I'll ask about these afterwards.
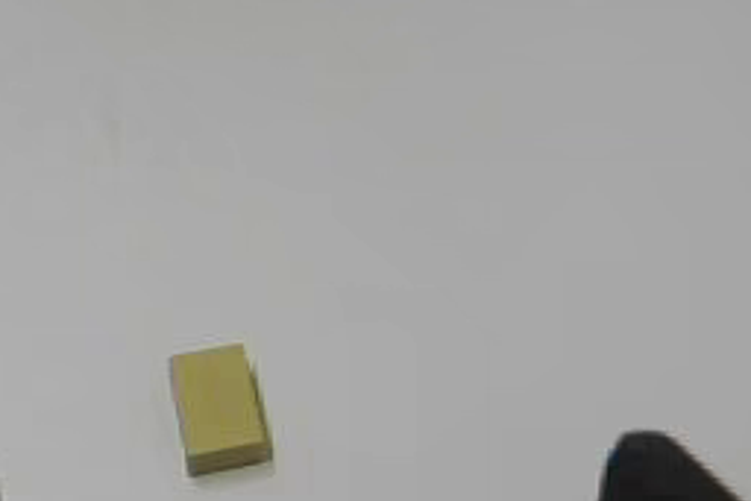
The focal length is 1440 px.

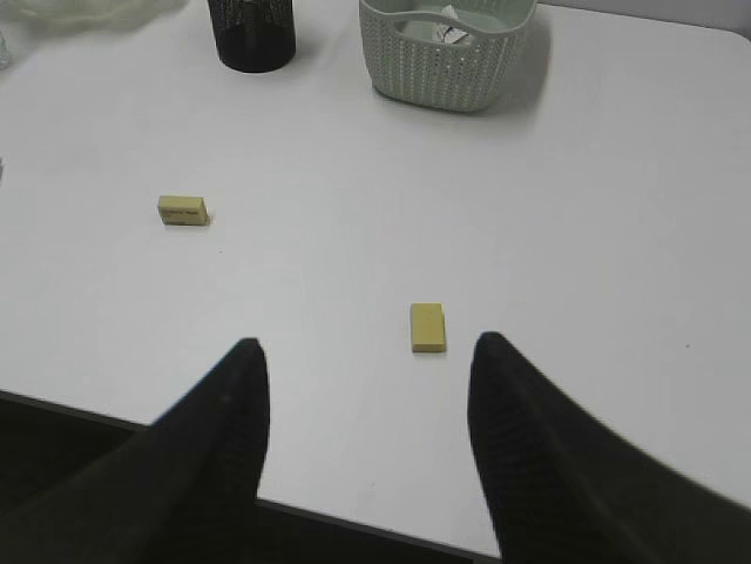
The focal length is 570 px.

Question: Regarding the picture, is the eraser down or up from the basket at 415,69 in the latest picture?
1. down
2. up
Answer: 1

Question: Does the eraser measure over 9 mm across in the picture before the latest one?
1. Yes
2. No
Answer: 1

